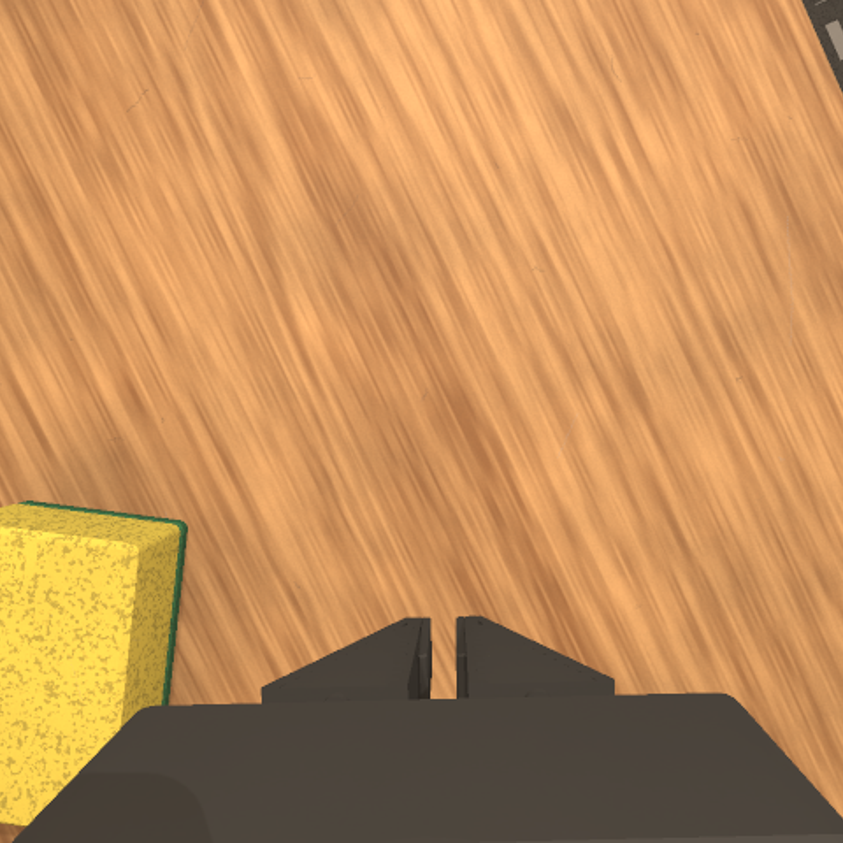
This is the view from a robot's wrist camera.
[INFO] sideways and up-down TCP shift to the sponge: 0.134 m left, then 0.022 m down.
[INFO] the surface at (638, 271) sideways correction: 0.073 m right.
[INFO] the surface at (18, 715) up/down offset (gripper frame): 0.045 m down.
[INFO] fingertip approach distance the sponge: 0.048 m.
[INFO] the surface at (18, 715) sideways distance from gripper: 0.143 m left.
